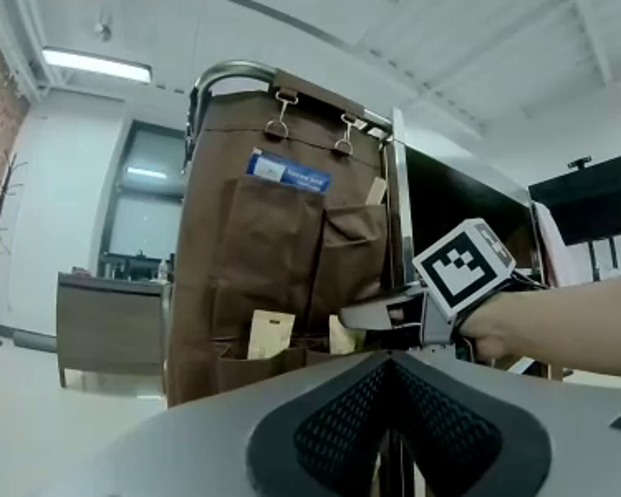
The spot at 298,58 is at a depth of 2.03 meters.
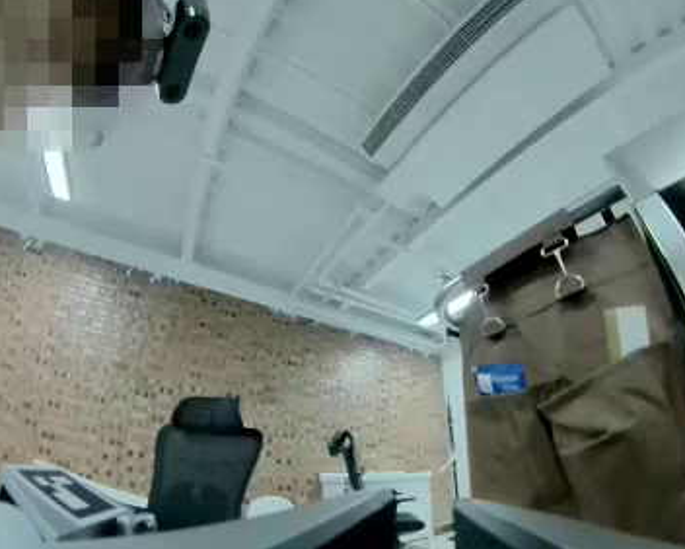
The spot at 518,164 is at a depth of 1.89 meters.
